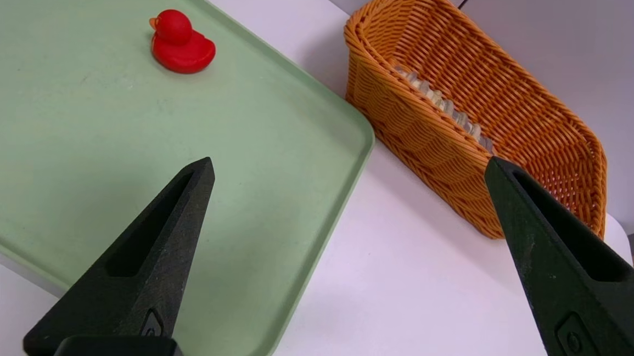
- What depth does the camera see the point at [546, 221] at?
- It's about 8.6 cm away.
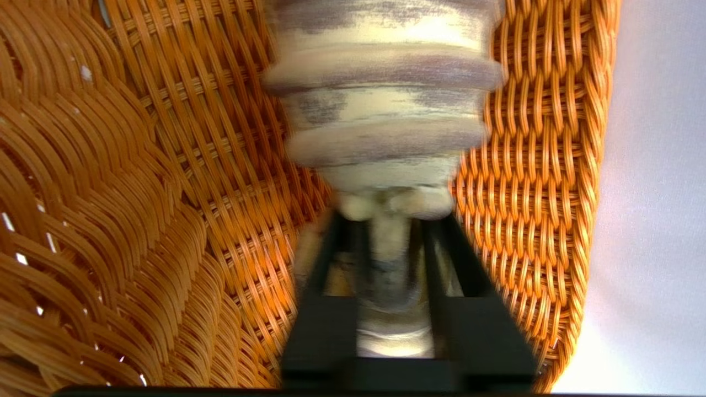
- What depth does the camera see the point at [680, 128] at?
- It's about 13.4 cm away.
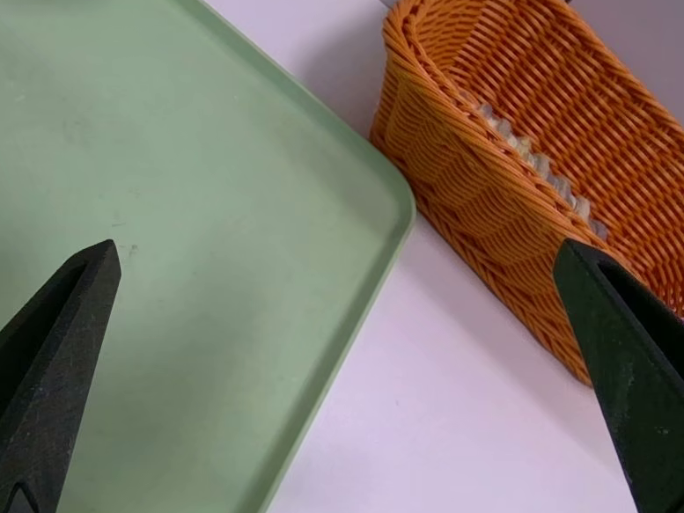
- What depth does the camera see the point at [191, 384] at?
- It's about 23.6 cm away.
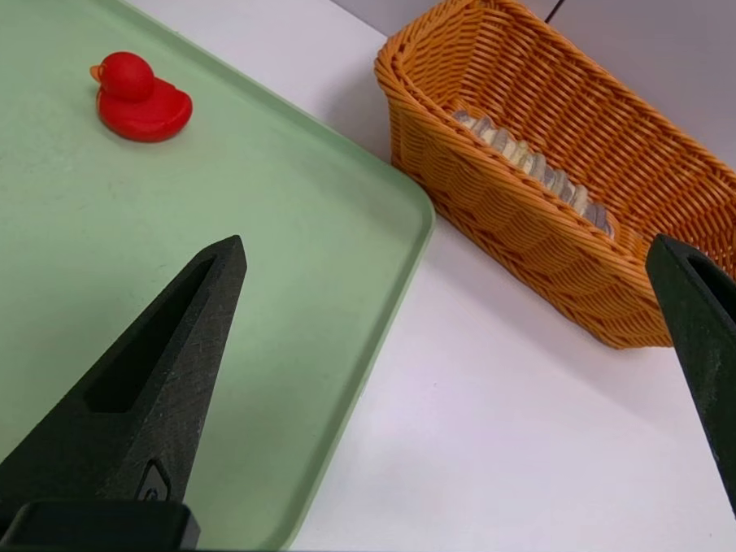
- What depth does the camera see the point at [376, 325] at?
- It's about 30.9 cm away.
